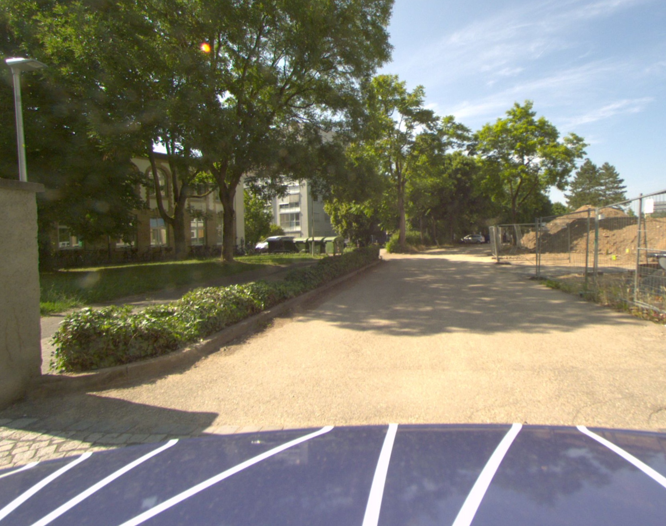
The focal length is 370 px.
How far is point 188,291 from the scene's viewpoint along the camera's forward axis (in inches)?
441

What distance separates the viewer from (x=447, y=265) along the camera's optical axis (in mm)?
18055

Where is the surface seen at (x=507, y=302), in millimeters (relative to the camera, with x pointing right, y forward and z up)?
(3950, 7741, -892)

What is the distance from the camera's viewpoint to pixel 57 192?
12.9m

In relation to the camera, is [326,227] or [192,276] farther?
[326,227]

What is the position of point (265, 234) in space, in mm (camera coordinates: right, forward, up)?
(-8878, 53560, 4112)

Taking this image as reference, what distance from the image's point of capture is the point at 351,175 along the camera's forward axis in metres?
14.8

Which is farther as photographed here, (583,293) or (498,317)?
(583,293)

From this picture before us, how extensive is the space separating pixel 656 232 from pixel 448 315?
21162mm

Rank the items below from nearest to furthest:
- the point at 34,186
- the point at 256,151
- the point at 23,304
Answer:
the point at 23,304 < the point at 256,151 < the point at 34,186

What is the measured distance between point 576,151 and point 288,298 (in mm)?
26056

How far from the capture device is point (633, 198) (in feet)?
217

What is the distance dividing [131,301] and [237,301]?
4.36 m

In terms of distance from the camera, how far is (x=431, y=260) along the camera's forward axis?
2126 centimetres

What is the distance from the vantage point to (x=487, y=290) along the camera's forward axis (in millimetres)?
9533

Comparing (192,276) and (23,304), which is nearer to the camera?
(23,304)

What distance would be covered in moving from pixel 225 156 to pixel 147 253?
65.7 ft

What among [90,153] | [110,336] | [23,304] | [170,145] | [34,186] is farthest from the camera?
[34,186]

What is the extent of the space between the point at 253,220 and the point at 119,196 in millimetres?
33159

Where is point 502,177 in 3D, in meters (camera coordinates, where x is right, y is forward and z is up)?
(13.12, 26.21, 6.60)

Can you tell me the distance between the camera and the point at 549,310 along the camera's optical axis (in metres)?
6.73

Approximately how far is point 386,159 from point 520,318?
21.8 metres

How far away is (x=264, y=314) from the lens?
672cm
